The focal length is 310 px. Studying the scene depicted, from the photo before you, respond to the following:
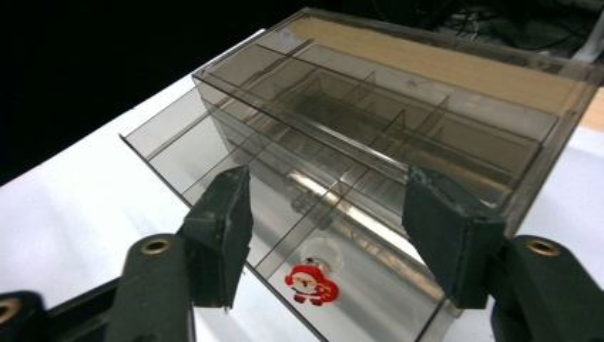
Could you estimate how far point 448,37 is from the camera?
0.693 feet

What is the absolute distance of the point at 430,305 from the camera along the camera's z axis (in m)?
0.20

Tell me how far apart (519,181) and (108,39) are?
91.0 cm

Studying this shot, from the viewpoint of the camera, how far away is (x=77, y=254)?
0.28m

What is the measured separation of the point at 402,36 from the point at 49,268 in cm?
36.0

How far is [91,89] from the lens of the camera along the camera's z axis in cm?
80.0

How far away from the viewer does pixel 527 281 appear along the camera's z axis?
0.06 meters

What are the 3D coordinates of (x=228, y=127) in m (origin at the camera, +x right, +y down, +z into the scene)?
(-0.061, -0.036, 0.260)

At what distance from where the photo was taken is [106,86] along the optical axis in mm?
813

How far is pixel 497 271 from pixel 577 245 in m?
0.20

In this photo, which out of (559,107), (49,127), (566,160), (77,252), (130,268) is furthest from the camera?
(49,127)

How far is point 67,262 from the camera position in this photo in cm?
27.7

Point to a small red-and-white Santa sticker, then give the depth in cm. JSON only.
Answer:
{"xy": [311, 282], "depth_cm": 13.8}

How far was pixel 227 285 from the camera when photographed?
0.247ft

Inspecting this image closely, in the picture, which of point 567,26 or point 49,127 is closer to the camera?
point 49,127

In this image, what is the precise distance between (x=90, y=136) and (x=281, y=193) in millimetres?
299

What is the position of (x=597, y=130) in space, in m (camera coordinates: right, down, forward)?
(0.254, -0.034, 0.265)

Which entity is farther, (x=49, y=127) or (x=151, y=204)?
(x=49, y=127)
